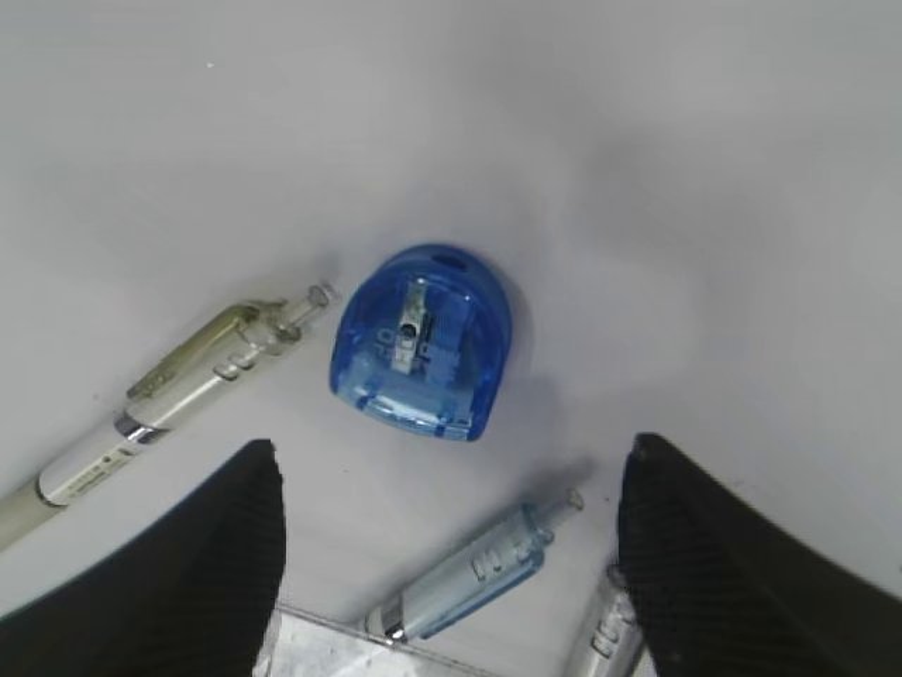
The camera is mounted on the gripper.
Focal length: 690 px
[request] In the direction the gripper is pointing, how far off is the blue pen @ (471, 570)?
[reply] 28 mm
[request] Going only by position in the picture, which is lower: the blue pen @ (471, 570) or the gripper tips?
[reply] the blue pen @ (471, 570)
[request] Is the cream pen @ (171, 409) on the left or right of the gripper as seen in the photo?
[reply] left
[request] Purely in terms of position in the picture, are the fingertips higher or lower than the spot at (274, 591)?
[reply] higher
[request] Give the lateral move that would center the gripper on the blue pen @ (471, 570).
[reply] 6 mm to the right
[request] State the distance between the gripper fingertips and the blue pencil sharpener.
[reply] 33 mm
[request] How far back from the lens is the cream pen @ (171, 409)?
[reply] 169 mm
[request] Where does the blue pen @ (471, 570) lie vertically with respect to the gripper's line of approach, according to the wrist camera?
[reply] 54 mm down
